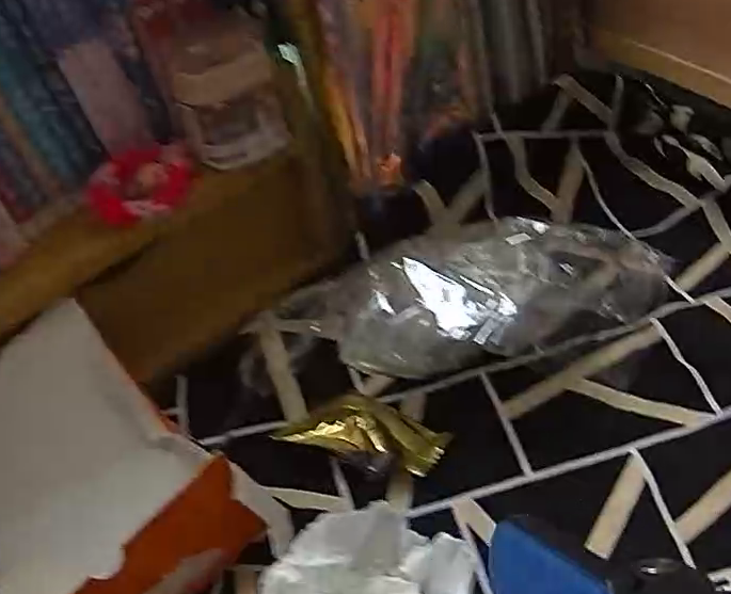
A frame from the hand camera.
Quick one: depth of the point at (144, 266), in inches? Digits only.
15.3
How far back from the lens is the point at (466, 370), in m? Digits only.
0.371
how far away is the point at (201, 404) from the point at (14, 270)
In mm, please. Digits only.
114
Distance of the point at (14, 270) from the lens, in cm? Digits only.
36.2
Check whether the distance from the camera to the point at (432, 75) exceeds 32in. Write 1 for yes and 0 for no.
0
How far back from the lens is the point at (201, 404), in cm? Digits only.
37.9
